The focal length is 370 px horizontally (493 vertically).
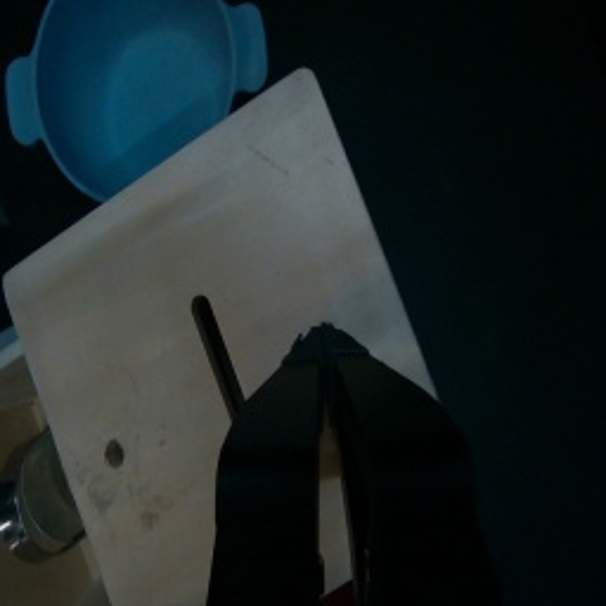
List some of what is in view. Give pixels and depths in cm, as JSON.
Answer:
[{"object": "box", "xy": [237, 237], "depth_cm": 15.1}]

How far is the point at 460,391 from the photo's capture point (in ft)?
0.778

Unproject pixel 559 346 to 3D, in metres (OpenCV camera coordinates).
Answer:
(0.165, 0.021, 0.234)

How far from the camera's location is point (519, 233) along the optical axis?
23.8 centimetres

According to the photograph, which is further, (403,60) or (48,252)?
(403,60)

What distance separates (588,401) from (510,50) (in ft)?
0.583

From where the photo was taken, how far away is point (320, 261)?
149 mm

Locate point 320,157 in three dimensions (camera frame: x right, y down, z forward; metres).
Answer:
(0.008, -0.044, 0.150)

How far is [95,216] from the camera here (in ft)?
0.503

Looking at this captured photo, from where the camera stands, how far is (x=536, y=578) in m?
0.230

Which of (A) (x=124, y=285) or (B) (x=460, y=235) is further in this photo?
(B) (x=460, y=235)

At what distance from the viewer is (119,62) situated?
25.4 cm

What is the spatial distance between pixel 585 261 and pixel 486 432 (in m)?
0.104

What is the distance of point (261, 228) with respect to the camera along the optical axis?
15.0cm

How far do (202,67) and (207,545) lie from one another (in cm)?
22.2

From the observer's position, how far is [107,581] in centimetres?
15.0

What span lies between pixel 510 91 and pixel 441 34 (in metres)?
0.053
